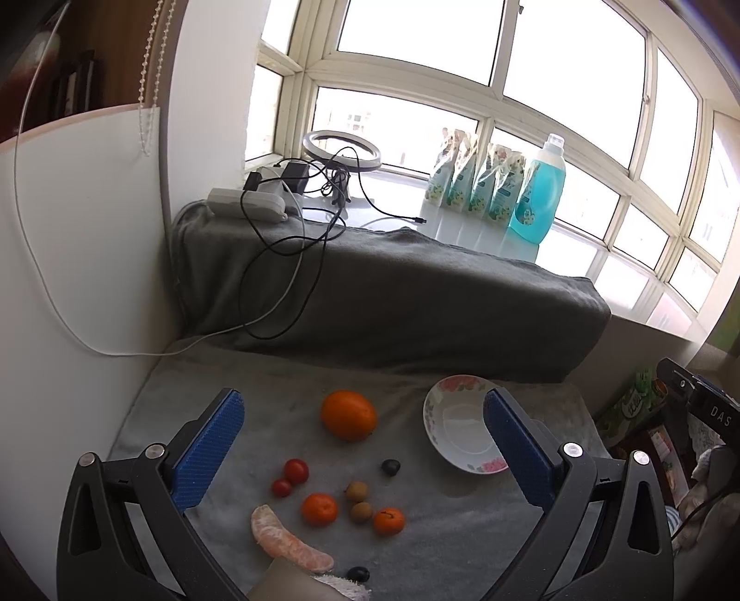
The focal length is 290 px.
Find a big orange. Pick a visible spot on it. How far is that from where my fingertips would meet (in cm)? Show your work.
Where the fingertips would meet: pixel (364, 381), depth ≈ 13.1 cm
Big orange: pixel (348, 414), depth ≈ 35.7 cm
Forward = object depth - fingertip depth = 35.7 - 13.1 = 22.6 cm
Right of the fingertips ≈ -2.1 cm
Down from the fingertips ≈ 10.7 cm
Distance = √(forward² + right² + down²) = √(22.6² + (-2.1)² + 10.7²) = 25.1 cm
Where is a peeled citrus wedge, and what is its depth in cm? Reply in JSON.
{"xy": [289, 541], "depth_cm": 22.6}
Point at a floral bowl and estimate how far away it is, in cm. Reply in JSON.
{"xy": [456, 427], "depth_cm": 39.6}
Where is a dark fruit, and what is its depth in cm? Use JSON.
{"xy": [391, 467], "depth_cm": 32.8}
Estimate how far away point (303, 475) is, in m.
0.30
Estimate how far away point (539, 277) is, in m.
0.47
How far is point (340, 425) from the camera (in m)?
0.35
